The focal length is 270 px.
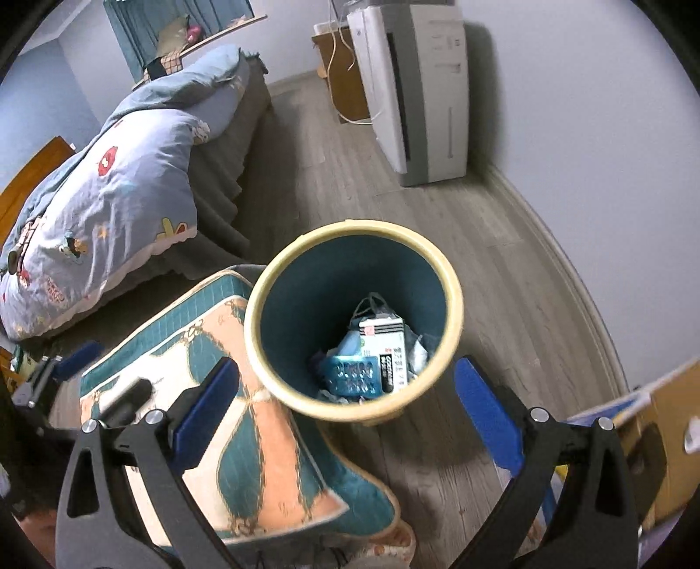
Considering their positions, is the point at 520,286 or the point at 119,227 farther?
the point at 520,286

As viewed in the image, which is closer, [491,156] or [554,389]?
[554,389]

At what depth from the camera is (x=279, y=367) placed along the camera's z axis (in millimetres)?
321

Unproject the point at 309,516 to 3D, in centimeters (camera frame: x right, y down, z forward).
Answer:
(-3.8, 24.1, 20.4)

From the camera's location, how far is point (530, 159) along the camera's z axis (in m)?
0.481

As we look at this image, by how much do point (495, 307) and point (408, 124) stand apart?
0.516m

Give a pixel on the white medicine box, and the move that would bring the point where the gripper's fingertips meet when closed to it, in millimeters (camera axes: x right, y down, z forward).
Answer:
(387, 346), offset (64, 57, 284)

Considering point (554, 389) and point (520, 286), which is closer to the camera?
point (554, 389)

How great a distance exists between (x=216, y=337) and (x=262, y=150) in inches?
46.00

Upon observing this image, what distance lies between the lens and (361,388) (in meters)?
0.397

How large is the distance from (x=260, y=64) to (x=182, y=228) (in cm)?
186.8

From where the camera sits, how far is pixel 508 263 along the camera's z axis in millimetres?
575

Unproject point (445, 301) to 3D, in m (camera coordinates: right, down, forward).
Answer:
(0.113, 0.017, 0.294)

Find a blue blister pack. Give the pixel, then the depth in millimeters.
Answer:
(350, 372), 405 millimeters

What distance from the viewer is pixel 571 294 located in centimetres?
44.9

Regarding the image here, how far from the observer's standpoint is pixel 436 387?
0.469 m

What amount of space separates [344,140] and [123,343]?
1.105m

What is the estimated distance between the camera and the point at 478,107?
0.600m

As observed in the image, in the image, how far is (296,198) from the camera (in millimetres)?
882
